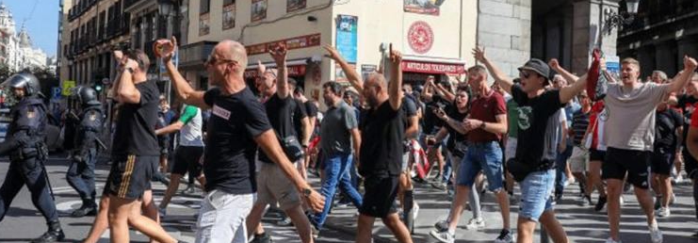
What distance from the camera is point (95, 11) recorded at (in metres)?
51.0

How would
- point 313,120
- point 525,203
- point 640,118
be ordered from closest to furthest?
point 525,203 < point 640,118 < point 313,120

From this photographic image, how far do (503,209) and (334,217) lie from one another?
2564mm

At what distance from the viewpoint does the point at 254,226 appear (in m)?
6.35

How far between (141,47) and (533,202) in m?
32.0

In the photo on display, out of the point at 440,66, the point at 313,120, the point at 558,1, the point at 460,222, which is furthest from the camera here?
the point at 558,1

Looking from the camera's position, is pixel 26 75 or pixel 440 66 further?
pixel 440 66

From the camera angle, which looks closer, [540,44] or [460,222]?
[460,222]

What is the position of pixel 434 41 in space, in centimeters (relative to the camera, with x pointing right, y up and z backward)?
(227, 210, -1921)

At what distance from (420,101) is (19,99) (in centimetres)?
782

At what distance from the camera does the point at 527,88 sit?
5.74 m

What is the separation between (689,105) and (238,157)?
23.0 feet

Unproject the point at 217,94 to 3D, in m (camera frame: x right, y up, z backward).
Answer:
(-0.87, 0.18, -4.81)

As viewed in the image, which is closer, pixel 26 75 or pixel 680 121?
pixel 26 75

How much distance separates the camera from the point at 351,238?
7.81 m

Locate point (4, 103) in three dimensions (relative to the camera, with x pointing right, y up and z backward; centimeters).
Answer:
(-2746, 146, -5782)

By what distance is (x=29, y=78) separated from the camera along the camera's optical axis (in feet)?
23.6

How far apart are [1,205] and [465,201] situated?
176 inches

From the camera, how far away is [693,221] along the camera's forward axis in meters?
8.72

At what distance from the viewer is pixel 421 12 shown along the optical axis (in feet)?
62.2

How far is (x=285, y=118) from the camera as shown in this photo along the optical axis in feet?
22.7

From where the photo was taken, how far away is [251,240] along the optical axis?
22.9ft

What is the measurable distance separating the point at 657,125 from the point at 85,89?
713 cm
